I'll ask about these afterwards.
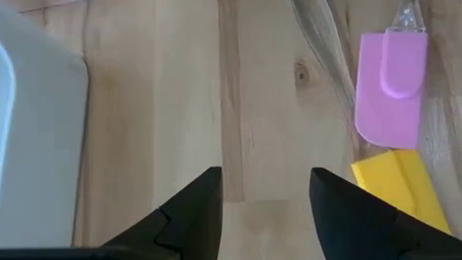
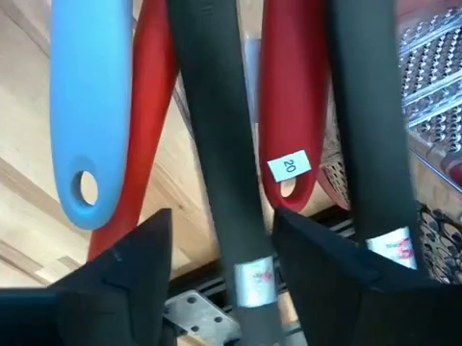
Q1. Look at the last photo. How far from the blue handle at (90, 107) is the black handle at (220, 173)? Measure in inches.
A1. 1.6 inches

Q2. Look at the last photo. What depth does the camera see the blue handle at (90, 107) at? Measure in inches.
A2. 3.2 inches

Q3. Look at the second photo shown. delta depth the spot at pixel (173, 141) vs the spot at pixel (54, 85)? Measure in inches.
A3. 5.8 inches

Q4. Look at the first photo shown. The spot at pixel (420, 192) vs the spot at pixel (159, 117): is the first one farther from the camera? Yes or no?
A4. No

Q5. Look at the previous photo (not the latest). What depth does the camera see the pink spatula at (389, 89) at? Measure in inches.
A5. 6.3 inches

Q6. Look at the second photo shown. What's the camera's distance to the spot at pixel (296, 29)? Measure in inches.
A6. 3.7 inches

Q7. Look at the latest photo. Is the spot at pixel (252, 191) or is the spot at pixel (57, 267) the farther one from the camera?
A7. The spot at pixel (57, 267)

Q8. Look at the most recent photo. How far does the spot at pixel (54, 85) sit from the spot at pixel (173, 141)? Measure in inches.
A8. 5.8 inches

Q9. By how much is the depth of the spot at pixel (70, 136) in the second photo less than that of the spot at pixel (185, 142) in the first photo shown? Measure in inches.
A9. 4.5 inches

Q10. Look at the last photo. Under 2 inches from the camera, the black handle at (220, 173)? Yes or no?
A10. No

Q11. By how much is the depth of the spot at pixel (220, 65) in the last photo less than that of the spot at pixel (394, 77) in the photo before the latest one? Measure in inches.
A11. 3.0 inches

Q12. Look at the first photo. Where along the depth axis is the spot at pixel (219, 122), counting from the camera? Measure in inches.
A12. 7.6 inches

